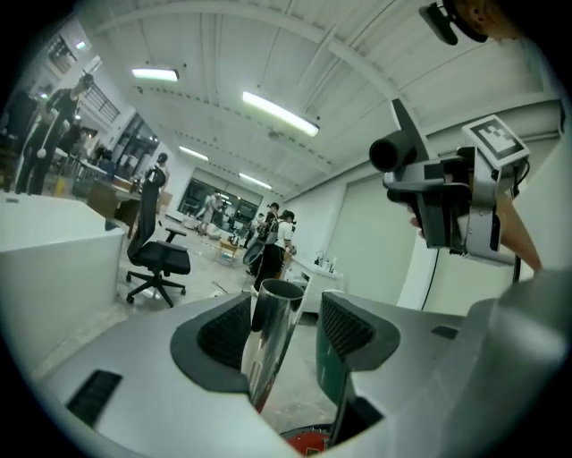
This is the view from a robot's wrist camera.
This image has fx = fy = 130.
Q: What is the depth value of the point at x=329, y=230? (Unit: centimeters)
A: About 256.6 centimeters
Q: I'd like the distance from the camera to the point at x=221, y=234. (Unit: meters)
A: About 4.760 meters
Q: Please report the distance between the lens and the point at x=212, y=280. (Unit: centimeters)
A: About 179.9 centimeters
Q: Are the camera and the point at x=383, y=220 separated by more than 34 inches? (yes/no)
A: Yes
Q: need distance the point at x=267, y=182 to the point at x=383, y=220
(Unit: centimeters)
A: About 390.5 centimeters
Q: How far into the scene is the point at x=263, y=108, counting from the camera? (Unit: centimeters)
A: About 152.0 centimeters
